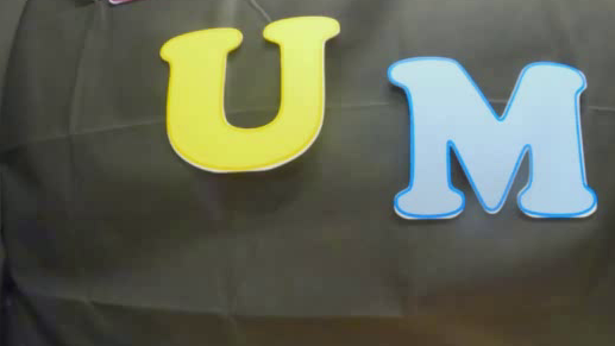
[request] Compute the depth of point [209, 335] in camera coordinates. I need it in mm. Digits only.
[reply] 654
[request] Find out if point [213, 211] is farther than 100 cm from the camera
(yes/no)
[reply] No
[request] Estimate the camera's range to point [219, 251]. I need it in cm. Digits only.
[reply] 69.7
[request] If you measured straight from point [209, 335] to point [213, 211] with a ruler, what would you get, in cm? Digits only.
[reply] 27.8
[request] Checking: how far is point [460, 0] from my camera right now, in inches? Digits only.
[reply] 29.9
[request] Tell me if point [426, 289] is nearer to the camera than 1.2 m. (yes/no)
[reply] Yes
